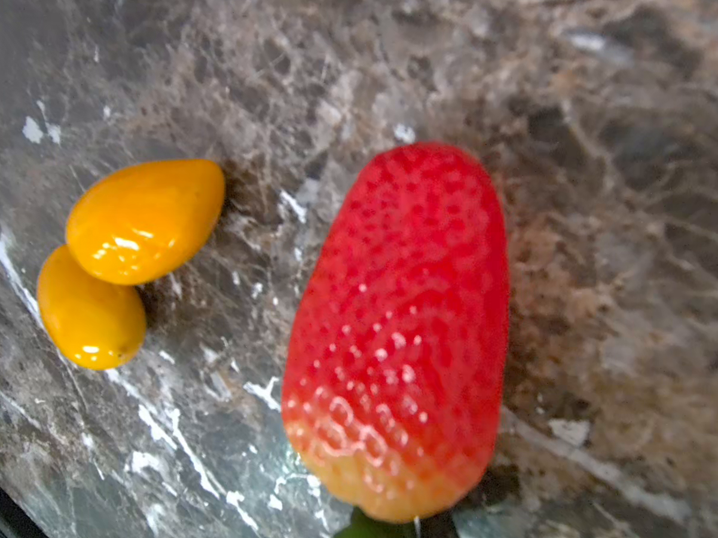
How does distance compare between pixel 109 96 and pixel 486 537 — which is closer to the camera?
pixel 486 537

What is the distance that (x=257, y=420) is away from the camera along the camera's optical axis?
122 mm

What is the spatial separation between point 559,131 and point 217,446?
0.132 m

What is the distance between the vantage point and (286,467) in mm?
121

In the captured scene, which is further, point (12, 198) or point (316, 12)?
point (12, 198)

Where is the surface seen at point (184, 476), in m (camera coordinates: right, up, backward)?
(-0.063, -0.072, -0.152)

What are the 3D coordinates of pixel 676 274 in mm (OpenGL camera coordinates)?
(52, -1, -60)

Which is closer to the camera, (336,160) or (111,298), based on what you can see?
(336,160)

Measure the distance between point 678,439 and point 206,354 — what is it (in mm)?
121

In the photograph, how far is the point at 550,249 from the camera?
0.069 metres

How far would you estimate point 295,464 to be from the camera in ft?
0.388

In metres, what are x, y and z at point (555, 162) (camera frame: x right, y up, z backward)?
(0.034, 0.017, -0.066)

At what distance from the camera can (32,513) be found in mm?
245

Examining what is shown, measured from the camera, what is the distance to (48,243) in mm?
159

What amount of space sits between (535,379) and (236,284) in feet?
0.260

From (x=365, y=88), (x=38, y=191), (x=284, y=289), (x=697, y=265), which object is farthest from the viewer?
(x=38, y=191)

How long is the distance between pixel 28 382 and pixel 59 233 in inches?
3.48

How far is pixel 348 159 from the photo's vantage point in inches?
3.44

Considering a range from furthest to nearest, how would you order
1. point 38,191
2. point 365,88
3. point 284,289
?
point 38,191 → point 284,289 → point 365,88

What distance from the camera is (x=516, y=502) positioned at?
0.274 ft

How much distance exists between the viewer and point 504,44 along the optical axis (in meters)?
0.067

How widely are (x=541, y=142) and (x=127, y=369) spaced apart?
152 millimetres

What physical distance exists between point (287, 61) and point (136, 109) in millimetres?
52
